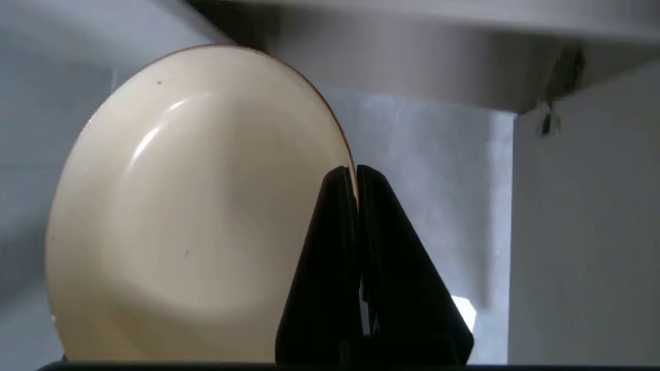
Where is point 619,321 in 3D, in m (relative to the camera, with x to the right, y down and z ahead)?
(0.208, 0.098, 0.239)

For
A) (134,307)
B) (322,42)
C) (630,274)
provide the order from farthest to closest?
(322,42), (630,274), (134,307)

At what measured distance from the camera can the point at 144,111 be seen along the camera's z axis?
0.159m

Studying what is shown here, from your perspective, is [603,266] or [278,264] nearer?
[278,264]

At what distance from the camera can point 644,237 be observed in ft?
0.703

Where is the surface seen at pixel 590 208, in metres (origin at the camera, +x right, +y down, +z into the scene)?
(0.210, 0.020, 0.269)

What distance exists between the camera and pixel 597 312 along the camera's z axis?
0.864 ft

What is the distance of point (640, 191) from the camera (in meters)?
0.215

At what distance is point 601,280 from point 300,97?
27.3cm

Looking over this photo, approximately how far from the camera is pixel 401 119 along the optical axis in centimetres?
62.4

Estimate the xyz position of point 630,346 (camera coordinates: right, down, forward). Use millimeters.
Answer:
(206, 111, 229)

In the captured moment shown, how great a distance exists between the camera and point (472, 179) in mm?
604

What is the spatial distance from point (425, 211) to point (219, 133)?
1.712 feet

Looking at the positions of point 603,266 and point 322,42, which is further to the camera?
point 322,42

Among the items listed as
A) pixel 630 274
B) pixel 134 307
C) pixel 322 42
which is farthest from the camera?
pixel 322 42

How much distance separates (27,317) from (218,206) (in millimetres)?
808

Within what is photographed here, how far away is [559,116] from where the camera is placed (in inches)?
12.33

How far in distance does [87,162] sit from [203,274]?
7.4 cm

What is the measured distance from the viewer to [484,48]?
469 mm

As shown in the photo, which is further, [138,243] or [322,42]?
[322,42]

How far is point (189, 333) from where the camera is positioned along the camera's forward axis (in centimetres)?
14.6

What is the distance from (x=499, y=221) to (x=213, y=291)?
1.865ft

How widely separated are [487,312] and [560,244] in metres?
0.346
